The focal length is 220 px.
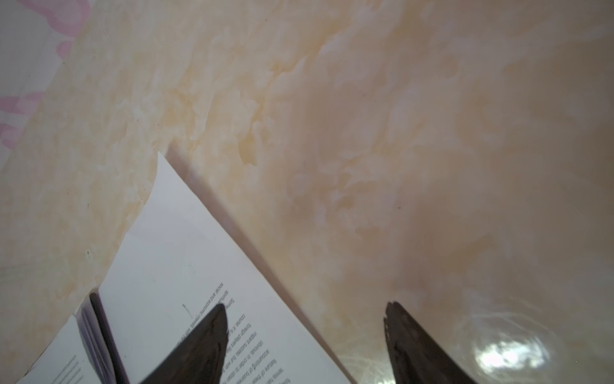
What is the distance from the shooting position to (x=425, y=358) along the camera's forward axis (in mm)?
63

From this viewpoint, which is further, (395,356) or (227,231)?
(227,231)

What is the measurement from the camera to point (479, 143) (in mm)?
96

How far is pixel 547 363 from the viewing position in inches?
3.36

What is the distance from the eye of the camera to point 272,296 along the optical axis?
0.14 meters

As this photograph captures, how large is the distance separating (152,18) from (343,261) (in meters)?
0.25

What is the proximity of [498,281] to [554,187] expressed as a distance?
0.04 m

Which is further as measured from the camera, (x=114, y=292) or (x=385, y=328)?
(x=114, y=292)

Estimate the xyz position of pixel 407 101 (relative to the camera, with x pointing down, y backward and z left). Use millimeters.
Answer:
(-43, -108, -51)

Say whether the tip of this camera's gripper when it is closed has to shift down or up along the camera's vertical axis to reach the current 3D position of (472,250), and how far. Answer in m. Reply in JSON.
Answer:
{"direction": "up", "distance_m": 0.026}

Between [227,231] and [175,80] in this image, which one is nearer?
[227,231]

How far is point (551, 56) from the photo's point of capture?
0.285ft

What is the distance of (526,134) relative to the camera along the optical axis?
0.293 feet

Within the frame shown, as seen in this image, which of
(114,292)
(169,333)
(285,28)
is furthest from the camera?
(114,292)

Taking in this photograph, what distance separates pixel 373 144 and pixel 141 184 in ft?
0.65

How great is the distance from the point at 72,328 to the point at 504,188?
37.7cm

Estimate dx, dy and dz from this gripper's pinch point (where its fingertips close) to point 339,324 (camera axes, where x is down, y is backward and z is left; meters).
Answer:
(0.018, -0.024, -0.020)

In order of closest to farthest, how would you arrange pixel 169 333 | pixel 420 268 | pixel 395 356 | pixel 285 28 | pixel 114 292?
1. pixel 395 356
2. pixel 420 268
3. pixel 285 28
4. pixel 169 333
5. pixel 114 292

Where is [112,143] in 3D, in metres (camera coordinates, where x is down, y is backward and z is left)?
(-0.045, -0.211, 0.190)

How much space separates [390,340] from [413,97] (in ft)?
0.34

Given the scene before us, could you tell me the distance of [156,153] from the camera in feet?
0.60

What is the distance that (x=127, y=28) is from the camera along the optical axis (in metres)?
0.20

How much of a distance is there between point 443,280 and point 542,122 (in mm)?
74

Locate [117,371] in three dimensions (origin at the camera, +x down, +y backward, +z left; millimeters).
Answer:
(152, -195, 171)

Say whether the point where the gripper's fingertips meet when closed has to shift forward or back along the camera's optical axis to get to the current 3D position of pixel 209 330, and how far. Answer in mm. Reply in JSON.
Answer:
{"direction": "back", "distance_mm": 18}

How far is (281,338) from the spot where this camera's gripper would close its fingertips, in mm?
53

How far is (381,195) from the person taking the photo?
0.11 metres
